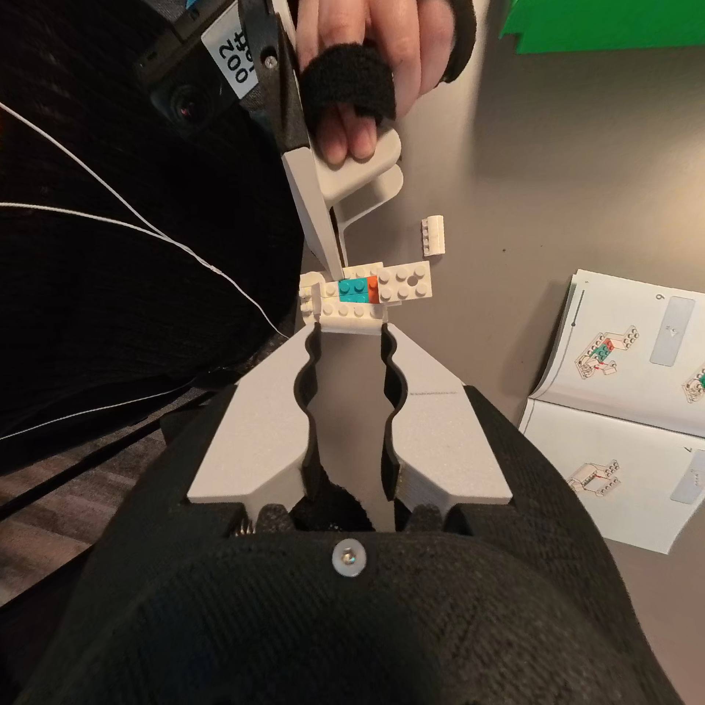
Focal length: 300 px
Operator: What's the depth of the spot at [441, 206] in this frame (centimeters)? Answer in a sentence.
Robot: The z-distance from the camera to the spot at [441, 206] is 27 centimeters.
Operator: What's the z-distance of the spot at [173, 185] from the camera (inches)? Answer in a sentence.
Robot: The distance between the lens and the spot at [173, 185] is 10 inches.
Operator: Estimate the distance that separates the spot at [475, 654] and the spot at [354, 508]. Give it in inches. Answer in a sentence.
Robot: The distance separating the spot at [475, 654] and the spot at [354, 508] is roughly 13 inches.
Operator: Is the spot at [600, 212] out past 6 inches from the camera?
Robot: yes
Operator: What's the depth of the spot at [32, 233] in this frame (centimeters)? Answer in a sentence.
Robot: The spot at [32, 233] has a depth from the camera of 18 centimeters.
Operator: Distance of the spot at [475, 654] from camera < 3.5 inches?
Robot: yes
